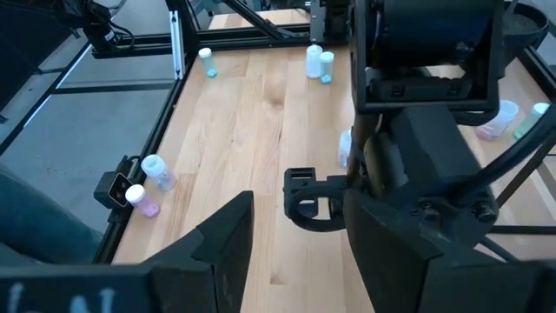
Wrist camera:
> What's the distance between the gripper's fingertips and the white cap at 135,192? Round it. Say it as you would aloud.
Fourteen inches
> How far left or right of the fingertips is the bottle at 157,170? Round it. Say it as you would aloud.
Left eight inches
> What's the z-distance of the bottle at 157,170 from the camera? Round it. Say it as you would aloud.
Seventeen inches
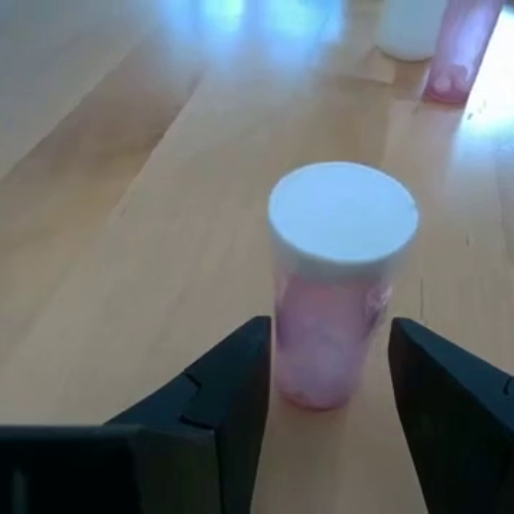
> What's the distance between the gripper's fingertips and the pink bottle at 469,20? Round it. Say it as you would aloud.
Seven inches
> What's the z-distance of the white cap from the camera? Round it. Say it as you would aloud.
Three inches
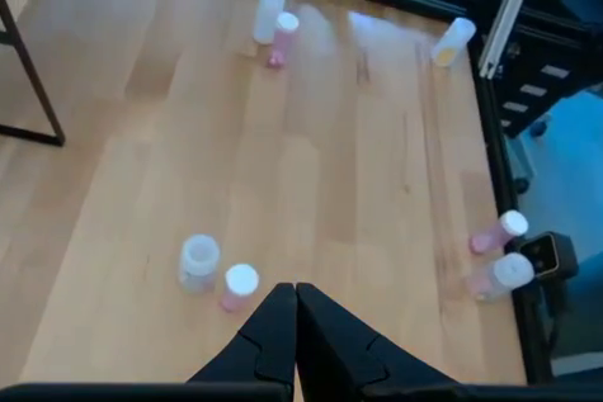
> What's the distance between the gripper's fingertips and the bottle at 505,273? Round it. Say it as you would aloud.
Fifteen inches
